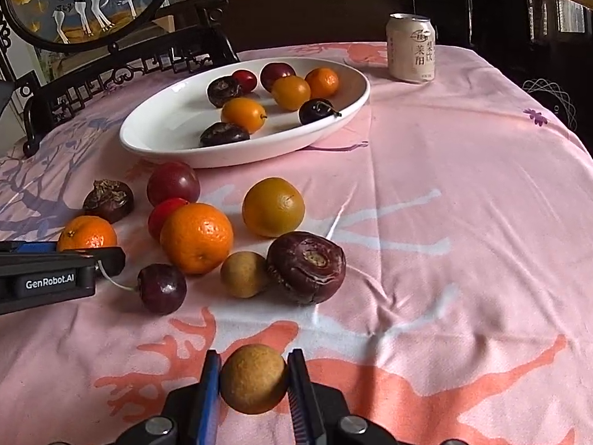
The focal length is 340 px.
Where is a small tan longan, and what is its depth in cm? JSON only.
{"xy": [253, 379], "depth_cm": 10.7}
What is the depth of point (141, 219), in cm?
25.0
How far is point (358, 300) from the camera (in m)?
0.169
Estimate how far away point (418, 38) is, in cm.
31.0
